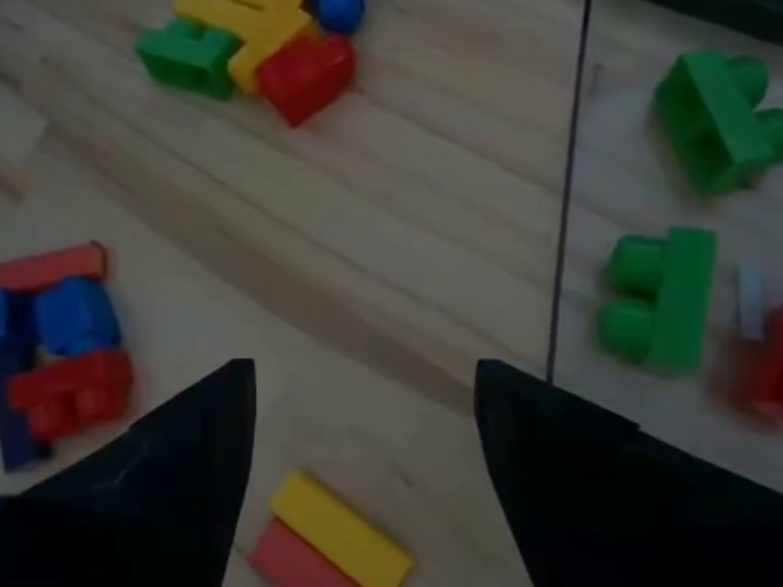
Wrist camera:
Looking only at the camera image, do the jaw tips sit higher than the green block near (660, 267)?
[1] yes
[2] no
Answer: 2
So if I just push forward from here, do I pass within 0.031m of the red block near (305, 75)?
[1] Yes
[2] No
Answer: 2
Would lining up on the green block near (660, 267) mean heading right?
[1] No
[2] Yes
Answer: 2
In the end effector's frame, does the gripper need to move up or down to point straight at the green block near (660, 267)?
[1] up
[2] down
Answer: 2
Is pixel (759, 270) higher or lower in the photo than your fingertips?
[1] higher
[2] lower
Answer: 1
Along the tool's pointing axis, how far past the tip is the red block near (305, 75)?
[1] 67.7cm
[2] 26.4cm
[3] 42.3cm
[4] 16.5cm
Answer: 2
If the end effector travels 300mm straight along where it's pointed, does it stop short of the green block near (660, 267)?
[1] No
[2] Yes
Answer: 1
